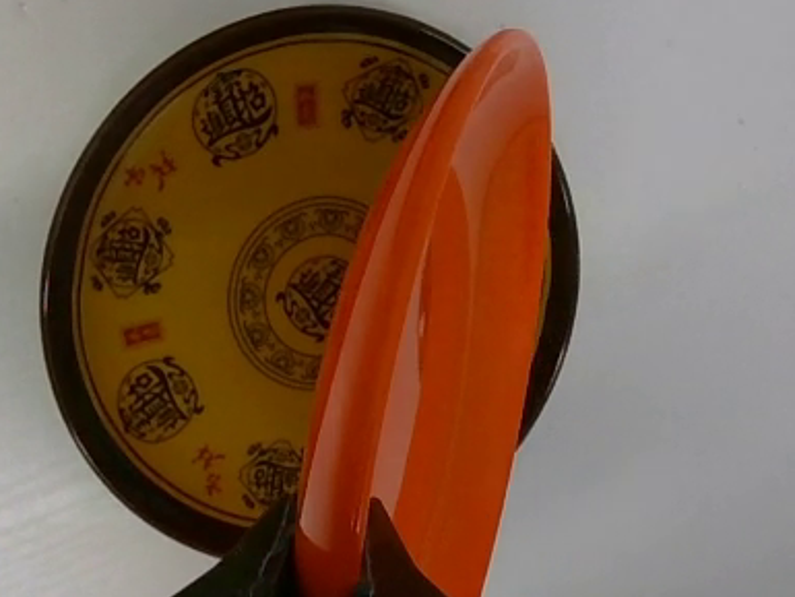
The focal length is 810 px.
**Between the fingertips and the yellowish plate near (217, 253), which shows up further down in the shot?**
the fingertips

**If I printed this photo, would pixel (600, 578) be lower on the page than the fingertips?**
yes

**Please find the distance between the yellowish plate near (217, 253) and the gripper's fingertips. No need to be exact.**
about 9 cm

